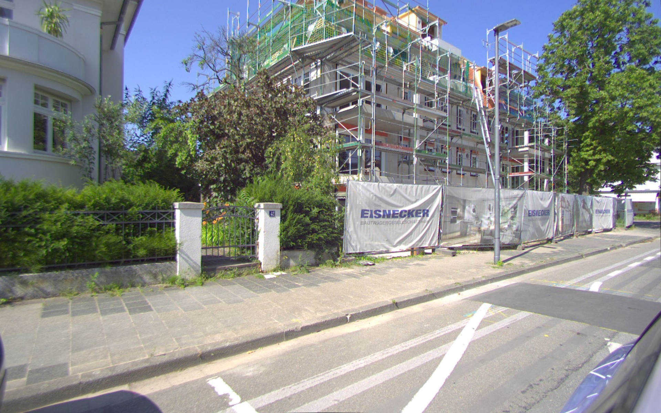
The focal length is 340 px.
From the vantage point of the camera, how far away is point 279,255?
294 inches

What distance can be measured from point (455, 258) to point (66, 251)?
27.5 feet

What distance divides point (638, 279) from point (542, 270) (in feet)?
5.81

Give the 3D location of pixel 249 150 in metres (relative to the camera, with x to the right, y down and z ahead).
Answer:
(-2.26, -1.46, 10.05)

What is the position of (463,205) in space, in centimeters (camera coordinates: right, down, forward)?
(417, 10, 1038)

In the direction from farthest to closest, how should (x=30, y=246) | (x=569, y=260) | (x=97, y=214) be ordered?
(x=569, y=260) > (x=97, y=214) > (x=30, y=246)

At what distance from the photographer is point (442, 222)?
1011 centimetres

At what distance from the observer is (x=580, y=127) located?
27720 mm

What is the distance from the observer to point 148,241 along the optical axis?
6072mm

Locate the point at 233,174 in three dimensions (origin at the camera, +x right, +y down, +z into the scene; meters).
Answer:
(-2.76, -0.81, 10.17)

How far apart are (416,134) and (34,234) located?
1526cm

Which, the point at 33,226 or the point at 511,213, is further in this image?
the point at 511,213

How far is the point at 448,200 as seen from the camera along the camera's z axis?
10.1 metres

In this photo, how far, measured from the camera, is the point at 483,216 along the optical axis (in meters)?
10.7

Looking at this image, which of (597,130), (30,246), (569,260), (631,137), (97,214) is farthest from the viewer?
(597,130)

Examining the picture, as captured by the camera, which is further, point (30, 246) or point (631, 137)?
point (631, 137)

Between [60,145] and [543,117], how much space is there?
3045 cm

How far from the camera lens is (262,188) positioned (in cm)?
806

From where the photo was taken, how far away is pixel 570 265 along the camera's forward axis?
9014mm

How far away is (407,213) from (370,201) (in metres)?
1.41

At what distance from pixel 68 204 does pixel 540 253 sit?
1183 centimetres

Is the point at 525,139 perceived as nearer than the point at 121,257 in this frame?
No

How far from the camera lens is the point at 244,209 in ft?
25.4
